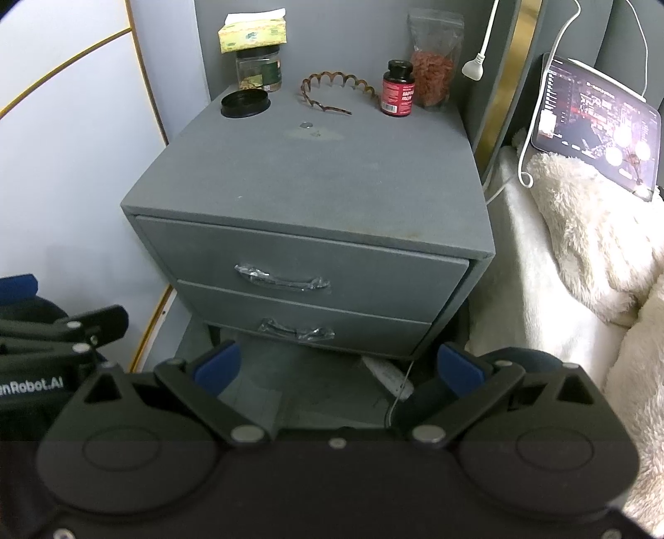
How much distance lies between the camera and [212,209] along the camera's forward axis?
1.120 feet

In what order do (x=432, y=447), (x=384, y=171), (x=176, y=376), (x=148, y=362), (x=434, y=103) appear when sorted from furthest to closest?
(x=148, y=362)
(x=434, y=103)
(x=384, y=171)
(x=176, y=376)
(x=432, y=447)

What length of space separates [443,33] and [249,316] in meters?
0.63

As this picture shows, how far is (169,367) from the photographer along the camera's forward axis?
0.08 metres

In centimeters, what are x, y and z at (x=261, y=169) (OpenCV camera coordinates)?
(-10.1, -14.4, 38.2)

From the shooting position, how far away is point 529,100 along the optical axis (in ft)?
1.16

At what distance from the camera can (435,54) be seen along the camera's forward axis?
0.41 metres

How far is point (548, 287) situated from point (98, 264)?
720 millimetres

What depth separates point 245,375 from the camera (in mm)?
727

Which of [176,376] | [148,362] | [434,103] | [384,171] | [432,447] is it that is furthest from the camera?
[148,362]

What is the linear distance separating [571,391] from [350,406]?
2.239ft

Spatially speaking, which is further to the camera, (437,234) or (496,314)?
(496,314)

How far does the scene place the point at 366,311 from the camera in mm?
469

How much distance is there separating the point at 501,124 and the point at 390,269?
0.970 ft

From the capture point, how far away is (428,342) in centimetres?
53.5

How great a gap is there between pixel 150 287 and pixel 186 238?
0.35m

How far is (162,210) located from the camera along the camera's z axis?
34.3cm

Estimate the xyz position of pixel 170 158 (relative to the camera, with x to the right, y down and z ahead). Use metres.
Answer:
(-0.257, -0.184, 0.399)

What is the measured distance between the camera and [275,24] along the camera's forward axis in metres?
0.40

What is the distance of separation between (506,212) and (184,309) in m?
0.78

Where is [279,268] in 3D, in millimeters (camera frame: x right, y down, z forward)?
(-78, -14, 407)

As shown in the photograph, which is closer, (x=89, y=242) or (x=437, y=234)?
(x=437, y=234)

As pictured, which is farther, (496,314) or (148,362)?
(148,362)
